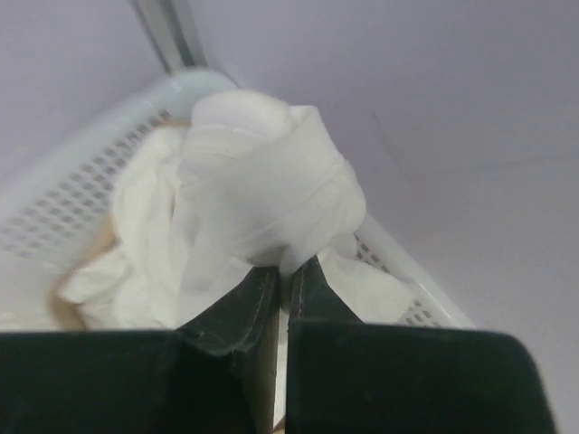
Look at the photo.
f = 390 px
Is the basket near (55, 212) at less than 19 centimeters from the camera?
no
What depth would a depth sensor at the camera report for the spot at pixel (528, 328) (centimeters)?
approximately 21 centimeters
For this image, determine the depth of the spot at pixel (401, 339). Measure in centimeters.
approximately 3 centimeters
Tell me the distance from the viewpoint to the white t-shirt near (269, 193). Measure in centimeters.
approximately 13 centimeters
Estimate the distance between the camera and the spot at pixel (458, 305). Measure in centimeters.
approximately 26 centimeters
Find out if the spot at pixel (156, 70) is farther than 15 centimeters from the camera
yes
